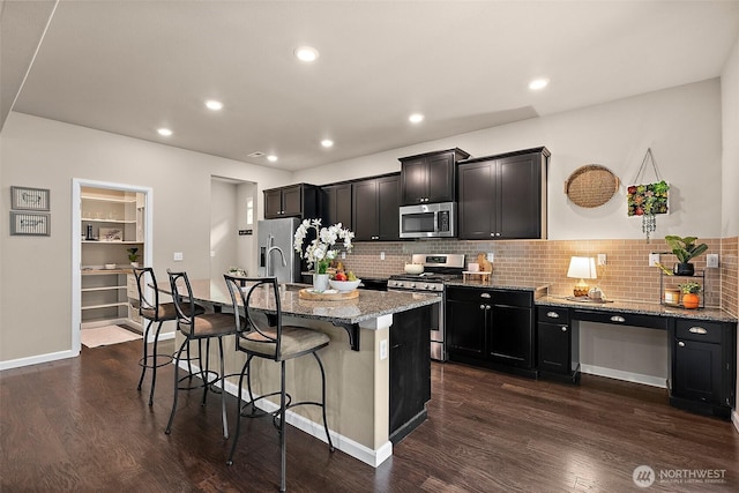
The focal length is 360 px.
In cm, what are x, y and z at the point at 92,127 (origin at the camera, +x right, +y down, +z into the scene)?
(-342, -147, 449)

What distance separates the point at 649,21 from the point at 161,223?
5.63 meters

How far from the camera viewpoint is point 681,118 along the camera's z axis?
3.33m

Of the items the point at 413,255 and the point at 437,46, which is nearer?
the point at 437,46

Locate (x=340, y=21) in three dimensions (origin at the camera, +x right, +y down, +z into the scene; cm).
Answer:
(-19, -149, 241)

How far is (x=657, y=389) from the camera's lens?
132 inches

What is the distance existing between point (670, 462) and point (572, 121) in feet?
10.4

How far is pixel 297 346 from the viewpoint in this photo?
2074 mm

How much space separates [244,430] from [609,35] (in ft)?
12.5

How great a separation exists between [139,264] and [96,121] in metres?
2.82

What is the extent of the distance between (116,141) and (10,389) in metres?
3.03

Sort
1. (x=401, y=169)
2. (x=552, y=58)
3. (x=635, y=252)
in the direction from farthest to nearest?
(x=401, y=169), (x=635, y=252), (x=552, y=58)

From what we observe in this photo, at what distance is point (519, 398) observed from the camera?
3.16 meters

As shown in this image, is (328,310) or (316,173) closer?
(328,310)

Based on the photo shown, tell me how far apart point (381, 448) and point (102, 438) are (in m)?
1.91

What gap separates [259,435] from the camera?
8.21 feet

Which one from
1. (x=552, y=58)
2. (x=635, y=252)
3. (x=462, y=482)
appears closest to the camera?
(x=462, y=482)

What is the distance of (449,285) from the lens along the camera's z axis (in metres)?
4.17

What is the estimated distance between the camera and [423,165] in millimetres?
4652

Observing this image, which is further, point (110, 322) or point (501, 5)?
point (110, 322)

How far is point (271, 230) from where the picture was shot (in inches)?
241

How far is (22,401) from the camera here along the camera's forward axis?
3066 millimetres

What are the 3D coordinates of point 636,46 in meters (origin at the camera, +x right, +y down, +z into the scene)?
(2.00, -1.50, 2.73)
